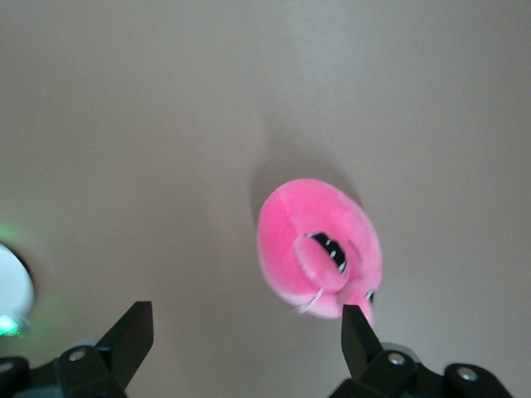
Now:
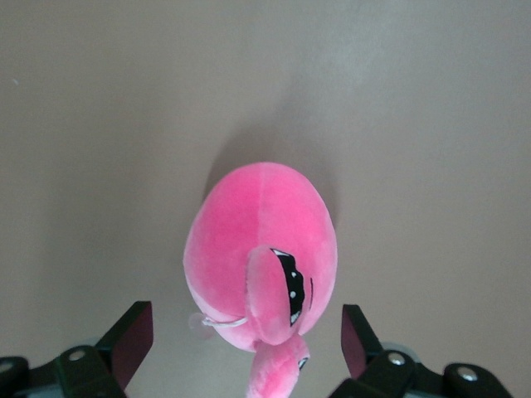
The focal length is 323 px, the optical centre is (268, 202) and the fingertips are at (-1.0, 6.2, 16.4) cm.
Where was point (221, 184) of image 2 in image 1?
[260, 217]
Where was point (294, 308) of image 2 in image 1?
[340, 261]
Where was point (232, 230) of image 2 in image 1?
[281, 239]
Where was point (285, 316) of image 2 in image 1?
[333, 268]
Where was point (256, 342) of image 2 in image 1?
[337, 300]
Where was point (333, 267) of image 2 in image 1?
[364, 225]
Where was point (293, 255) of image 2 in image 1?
[324, 231]
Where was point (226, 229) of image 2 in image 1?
[277, 241]
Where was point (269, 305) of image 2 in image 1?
[318, 265]
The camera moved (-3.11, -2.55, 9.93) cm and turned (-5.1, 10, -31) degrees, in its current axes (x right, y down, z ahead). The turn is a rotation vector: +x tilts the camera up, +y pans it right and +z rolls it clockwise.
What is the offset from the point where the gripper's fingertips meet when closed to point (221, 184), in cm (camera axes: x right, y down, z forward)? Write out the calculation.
In image 1: (260, 217)
Lens distortion: small
Corrected for the turn = (260, 217) rotated by (5.1, -10, 31) degrees = (206, 168)
Disparity in y = 168 - 184 = -16 px
Pixels from centre = 168 - 202 = -34 px
Depth = (focal length * move down - pixels from centre * move ahead) / disparity = (323 * (-2.55) - (-34) * 9.93) / (-16) = (-823.65 - (-337.62)) / (-16) = -486.03 / (-16) = 30.4 cm
Right of the camera = (x - centre x) * depth / focal length = (221 - 268) * 30.4 / 323 = -4.4 cm
Down from the camera = (y - centre y) * depth / focal length = (184 - 202) * 30.4 / 323 = -1.7 cm
Offset = (right, down, depth) - fingertips = (-4.4, -1.7, 30.4) - (-1.0, 6.2, 16.4) = (-3.4, -7.9, 14.0) cm
Is that point where the fingertips would close? no
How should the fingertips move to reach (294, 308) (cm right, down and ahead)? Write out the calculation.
In image 1: (340, 261)
Lens distortion: small
Corrected for the turn = (340, 261) rotated by (5.1, -10, 31) degrees = (253, 245)
Disparity in y = 245 - 308 = -63 px
Pixels from centre = 245 - 202 = 43 px
Depth = (focal length * move down - pixels from centre * move ahead) / disparity = (323 * (-2.55) - 43 * 9.93) / (-63) = (-823.65 - 426.99) / (-63) = -1250.64 / (-63) = 19.9 cm
Right of the camera = (x - centre x) * depth / focal length = (294 - 268) * 19.9 / 323 = 1.6 cm
Down from the camera = (y - centre y) * depth / focal length = (308 - 202) * 19.9 / 323 = 6.5 cm
Offset = (right, down, depth) - fingertips = (1.6, 6.5, 19.9) - (-1.0, 6.2, 16.4) = (2.6, 0.3, 3.5) cm
Is that point where the fingertips would close? no
